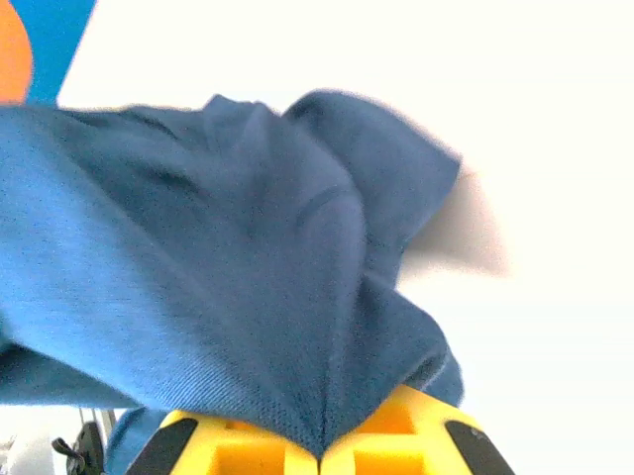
Comparing how far the point at (488, 360) and the point at (463, 49) are from the camera, the farther is the point at (463, 49).
Judging by eye, the point at (414, 98) is 26.7 cm from the camera.
The distance from the camera to the point at (408, 284) minus the distance to the point at (332, 374) comes out to 15.8 cm.
The 3D distance between the point at (463, 49) and the point at (465, 381) comes to 20.3 cm.
